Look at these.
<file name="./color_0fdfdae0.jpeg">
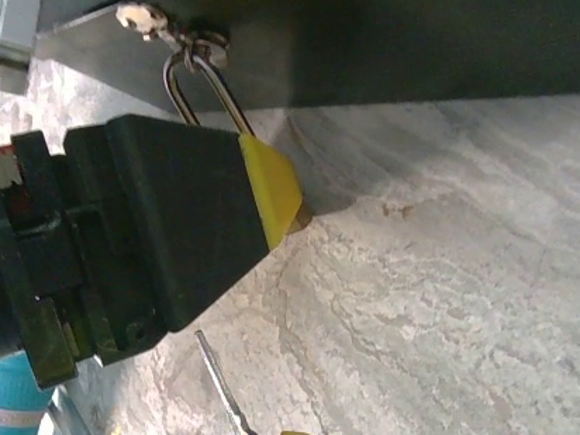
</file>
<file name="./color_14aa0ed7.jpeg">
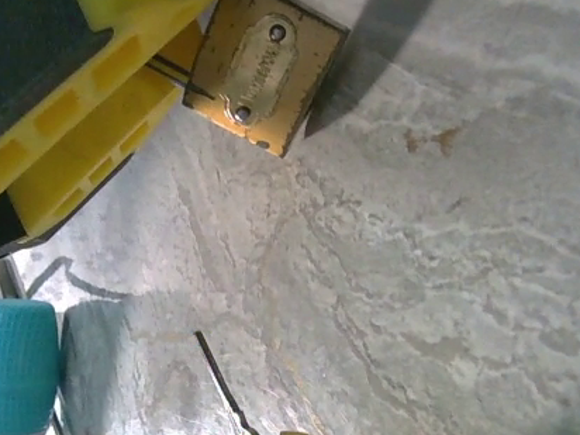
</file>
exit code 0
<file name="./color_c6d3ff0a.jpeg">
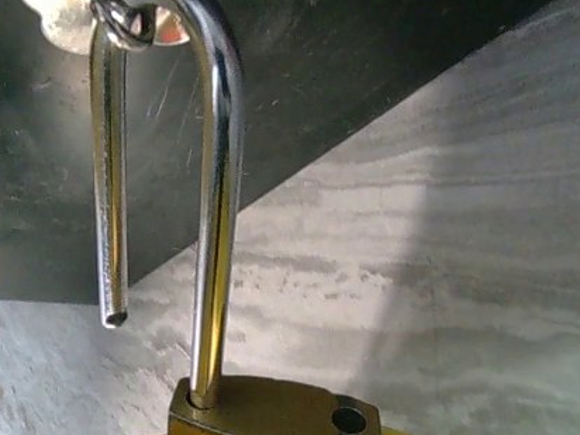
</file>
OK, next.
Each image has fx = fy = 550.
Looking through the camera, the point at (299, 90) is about 99 mm away.
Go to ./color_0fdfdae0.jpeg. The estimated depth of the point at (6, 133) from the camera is 525 mm.
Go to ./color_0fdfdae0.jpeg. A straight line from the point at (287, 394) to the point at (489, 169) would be 100 mm long.
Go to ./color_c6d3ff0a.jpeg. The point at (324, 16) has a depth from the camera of 85 mm.
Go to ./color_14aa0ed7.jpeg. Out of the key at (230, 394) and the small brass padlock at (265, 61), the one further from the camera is the key.
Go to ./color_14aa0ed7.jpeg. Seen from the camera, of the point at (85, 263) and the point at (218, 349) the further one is the point at (85, 263).
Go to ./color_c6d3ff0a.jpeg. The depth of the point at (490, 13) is 89 mm.
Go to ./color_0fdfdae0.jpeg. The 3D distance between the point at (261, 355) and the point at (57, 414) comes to 178 mm.
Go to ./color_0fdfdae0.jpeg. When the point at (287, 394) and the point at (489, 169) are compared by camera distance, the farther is the point at (287, 394).
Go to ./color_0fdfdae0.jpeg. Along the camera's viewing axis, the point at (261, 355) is 206 mm out.
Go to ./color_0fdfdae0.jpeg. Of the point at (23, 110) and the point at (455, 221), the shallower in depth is the point at (455, 221).
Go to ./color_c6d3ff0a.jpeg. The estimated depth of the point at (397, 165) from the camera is 102 mm.
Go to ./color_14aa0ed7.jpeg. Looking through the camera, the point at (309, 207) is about 123 mm away.
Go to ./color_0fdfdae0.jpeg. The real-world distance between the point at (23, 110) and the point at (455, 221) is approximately 456 mm.
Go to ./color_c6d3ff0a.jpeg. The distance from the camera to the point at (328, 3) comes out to 83 mm.
